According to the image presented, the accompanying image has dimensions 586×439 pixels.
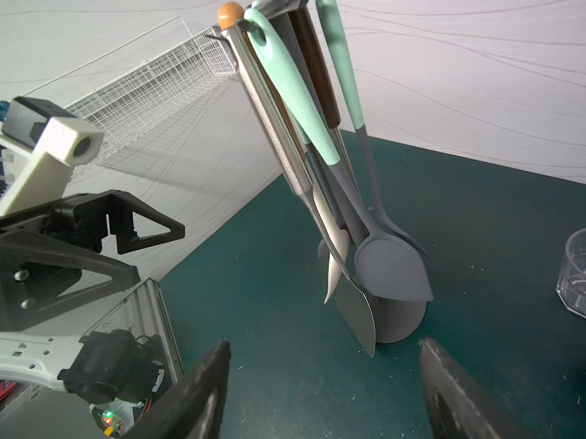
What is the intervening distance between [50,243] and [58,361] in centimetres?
32.2

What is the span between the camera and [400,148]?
670 mm

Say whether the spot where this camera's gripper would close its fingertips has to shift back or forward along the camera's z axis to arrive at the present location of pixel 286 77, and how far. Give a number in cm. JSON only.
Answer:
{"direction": "forward", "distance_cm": 6.5}

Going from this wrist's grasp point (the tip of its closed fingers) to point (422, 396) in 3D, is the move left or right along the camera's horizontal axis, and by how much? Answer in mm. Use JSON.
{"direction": "right", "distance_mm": 160}

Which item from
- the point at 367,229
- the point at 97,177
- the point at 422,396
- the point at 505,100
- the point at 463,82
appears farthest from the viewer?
the point at 97,177

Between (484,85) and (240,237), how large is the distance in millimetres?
650

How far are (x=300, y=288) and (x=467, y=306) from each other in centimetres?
29.4

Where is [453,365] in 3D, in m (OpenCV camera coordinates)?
(0.052, 0.044, 0.075)

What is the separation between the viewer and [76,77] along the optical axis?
0.544 m

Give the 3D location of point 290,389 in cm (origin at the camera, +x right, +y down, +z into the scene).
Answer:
(-0.2, 24.9, 39.7)

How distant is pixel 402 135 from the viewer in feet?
2.189

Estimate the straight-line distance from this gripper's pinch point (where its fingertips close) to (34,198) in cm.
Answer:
26.4

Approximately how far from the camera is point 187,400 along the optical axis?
0.072m

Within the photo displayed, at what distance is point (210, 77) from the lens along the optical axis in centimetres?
62.8

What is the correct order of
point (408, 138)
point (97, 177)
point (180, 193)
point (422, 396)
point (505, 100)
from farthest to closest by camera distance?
point (180, 193)
point (408, 138)
point (97, 177)
point (505, 100)
point (422, 396)

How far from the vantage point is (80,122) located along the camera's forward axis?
22.9 cm

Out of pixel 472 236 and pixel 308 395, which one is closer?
pixel 308 395

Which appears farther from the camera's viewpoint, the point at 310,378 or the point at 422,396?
the point at 310,378

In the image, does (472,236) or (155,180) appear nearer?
(472,236)

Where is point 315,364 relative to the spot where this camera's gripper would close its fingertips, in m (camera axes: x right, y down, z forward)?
(0.028, 0.169, 0.307)

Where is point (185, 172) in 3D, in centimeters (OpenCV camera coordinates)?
(-28.7, -12.0, 70.6)

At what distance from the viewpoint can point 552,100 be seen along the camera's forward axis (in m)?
0.363

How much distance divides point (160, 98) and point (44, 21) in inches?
7.72

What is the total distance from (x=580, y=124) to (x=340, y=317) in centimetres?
50.5

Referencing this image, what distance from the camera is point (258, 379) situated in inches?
17.00

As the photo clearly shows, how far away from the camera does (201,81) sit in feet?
2.035

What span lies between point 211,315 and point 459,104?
688 millimetres
